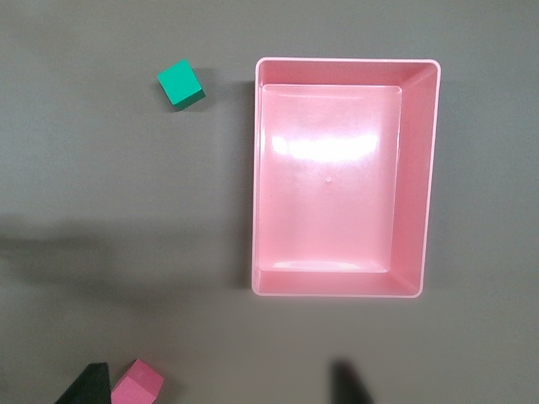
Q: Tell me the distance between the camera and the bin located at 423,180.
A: 52.0 cm
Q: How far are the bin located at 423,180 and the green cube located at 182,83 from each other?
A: 36.8 cm
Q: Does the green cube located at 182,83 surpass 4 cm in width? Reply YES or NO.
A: YES
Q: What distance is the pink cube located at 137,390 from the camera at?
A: 60.3 cm
